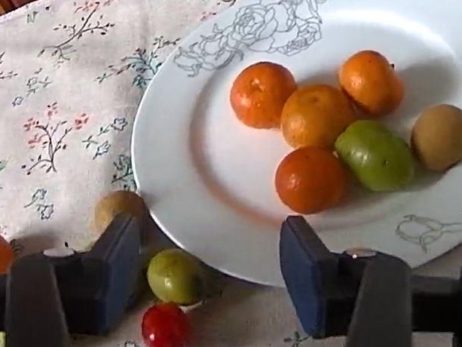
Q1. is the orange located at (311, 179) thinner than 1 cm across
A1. No

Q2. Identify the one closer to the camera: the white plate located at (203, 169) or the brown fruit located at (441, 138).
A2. brown fruit

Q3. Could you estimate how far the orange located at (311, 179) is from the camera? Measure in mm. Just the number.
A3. 229

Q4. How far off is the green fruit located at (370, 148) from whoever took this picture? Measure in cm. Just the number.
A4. 22.7

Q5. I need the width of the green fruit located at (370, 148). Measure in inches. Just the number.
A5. 1.0

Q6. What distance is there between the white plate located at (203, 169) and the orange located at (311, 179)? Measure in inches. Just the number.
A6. 2.6

